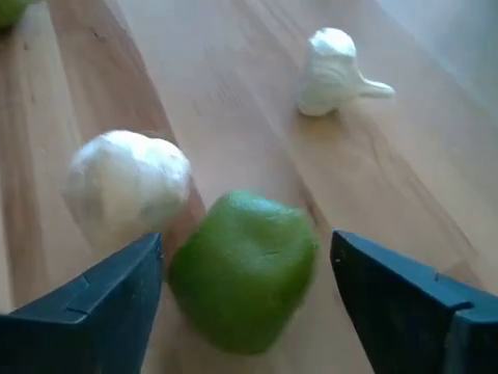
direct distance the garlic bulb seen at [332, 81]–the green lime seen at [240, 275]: 9.0 cm.
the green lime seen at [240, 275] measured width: 3.9 cm.
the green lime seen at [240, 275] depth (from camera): 9.6 cm.
